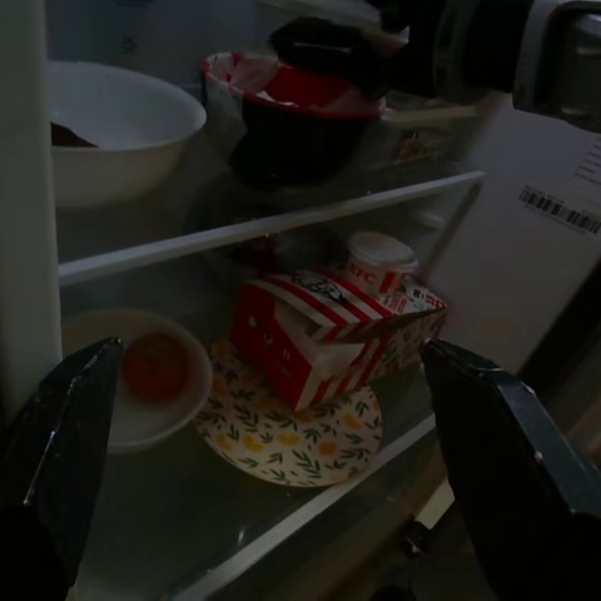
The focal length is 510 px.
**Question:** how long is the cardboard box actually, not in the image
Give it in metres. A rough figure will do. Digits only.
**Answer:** 0.17

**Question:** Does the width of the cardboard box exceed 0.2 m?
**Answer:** No

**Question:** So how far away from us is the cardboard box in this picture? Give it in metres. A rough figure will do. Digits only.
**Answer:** 0.35

